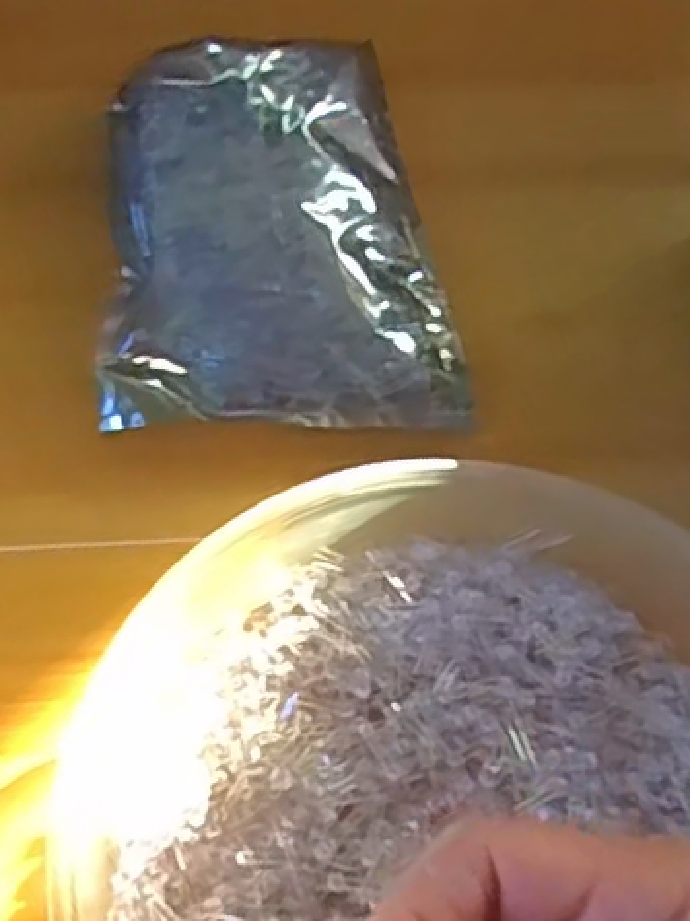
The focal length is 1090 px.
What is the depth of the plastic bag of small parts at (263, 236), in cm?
42.8
